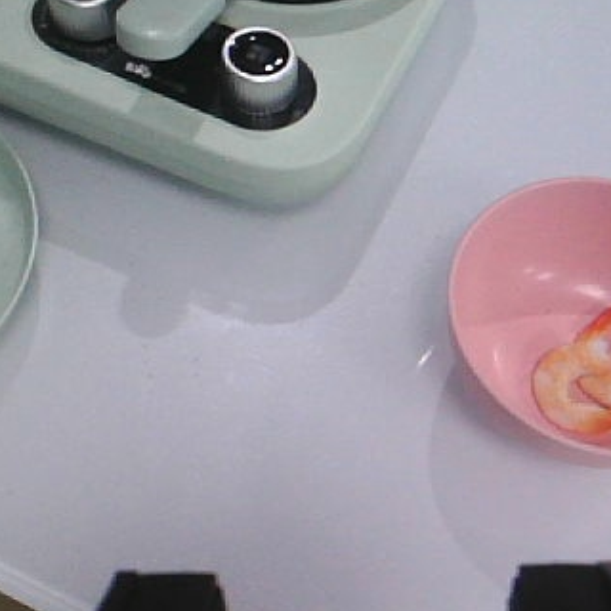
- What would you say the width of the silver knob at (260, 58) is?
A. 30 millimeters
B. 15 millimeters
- A.
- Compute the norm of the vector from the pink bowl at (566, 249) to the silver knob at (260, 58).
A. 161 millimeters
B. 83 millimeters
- A.
